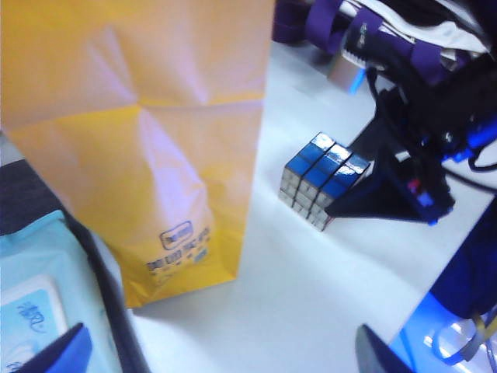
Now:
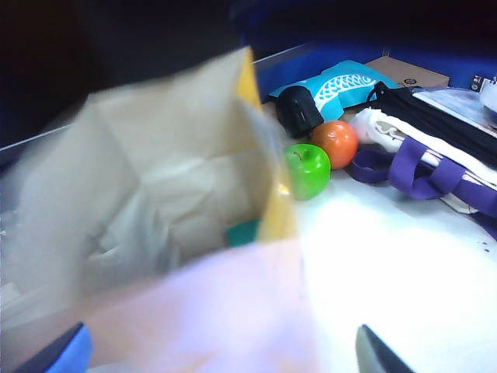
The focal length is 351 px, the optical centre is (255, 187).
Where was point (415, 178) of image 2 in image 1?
[333, 30]
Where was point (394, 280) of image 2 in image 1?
[308, 138]
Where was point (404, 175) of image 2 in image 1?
[321, 26]
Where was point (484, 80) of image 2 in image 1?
out of view
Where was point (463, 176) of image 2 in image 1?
[380, 28]
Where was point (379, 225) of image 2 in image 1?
[295, 86]
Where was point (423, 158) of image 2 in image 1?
[342, 8]
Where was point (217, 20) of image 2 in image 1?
out of view
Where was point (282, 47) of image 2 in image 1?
out of view
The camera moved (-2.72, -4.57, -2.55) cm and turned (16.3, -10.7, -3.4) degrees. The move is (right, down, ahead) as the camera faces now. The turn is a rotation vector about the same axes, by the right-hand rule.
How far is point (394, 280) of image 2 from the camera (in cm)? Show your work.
Match in image 1: (308, 138)
Lens distortion: small
Corrected for the turn = (308, 138) rotated by (-16.3, 10.7, 3.4) degrees = (378, 244)
Shift in y = 244 - 280 = -36 px
Pixels from centre = 244 - 187 = 57 px
Depth = (focal length * move down - pixels from centre * move ahead) / shift = (351 * (-4.57) - 57 * (-2.55)) / (-36) = (-1604.07 - (-145.35)) / (-36) = -1458.72 / (-36) = 40.5 cm
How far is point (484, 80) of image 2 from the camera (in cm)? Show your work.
Match in image 1: out of view, so can't triangulate
Estimated depth ~ 68.4 cm
